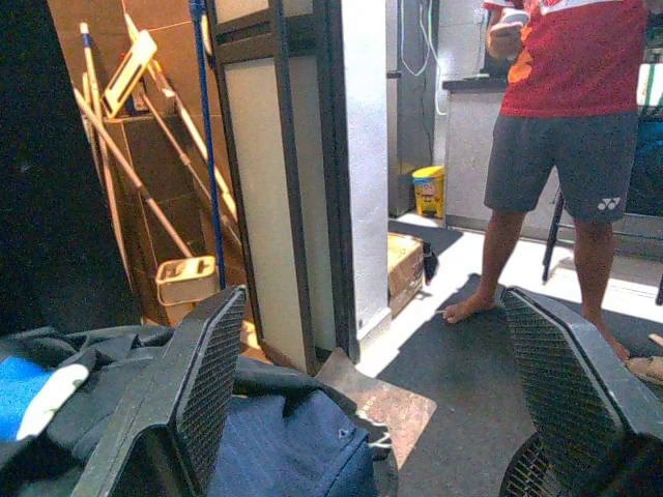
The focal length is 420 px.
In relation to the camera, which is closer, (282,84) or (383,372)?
(282,84)

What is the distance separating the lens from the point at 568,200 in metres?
1.178

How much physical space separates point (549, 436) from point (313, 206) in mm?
1003

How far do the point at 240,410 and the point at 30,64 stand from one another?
13.42 inches

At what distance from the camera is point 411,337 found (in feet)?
4.486

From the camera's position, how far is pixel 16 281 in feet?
1.265

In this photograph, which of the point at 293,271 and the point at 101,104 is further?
the point at 101,104

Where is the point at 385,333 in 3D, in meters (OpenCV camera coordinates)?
(0.175, 0.298, 1.370)

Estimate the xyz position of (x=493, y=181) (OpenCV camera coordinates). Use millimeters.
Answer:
(476, -177, 1247)

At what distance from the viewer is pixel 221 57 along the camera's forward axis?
105.7 cm

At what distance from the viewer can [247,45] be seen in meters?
0.961

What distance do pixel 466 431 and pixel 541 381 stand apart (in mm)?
1079

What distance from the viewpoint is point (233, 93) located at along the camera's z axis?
1068mm

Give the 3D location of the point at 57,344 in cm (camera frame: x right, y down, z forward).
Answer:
(-17.5, 6.5, 26.9)

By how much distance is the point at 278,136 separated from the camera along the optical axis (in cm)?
96.6

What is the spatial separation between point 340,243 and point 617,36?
2.637ft

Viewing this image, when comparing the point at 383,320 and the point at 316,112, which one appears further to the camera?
the point at 383,320

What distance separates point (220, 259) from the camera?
4.573 feet

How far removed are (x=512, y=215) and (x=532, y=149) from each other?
22.0cm

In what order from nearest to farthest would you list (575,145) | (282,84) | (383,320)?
1. (282,84)
2. (575,145)
3. (383,320)

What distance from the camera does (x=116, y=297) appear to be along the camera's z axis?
459 millimetres

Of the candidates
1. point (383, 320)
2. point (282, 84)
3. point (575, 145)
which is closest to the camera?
point (282, 84)

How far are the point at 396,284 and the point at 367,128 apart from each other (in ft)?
1.817
